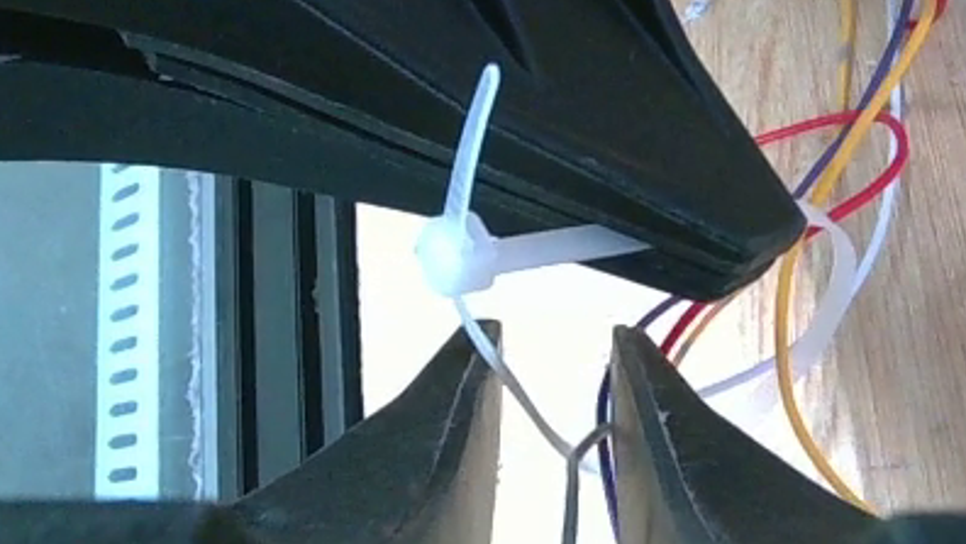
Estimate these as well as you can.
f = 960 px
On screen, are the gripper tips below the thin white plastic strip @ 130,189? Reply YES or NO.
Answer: YES
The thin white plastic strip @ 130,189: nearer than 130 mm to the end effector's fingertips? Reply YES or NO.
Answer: NO
